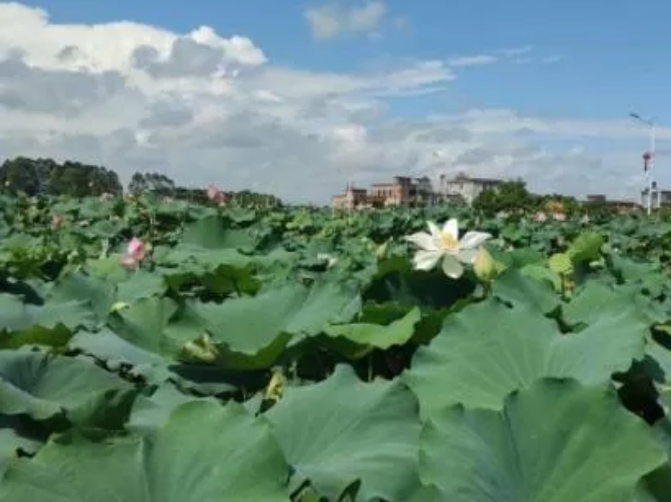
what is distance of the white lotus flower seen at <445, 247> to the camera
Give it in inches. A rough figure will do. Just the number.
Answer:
148
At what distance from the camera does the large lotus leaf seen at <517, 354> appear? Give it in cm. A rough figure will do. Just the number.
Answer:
355
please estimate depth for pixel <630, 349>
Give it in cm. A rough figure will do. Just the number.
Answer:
352
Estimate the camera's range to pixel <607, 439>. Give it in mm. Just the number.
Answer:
3425
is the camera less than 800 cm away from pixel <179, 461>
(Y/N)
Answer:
Y
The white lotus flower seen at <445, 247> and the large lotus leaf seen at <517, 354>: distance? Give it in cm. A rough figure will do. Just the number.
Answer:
37
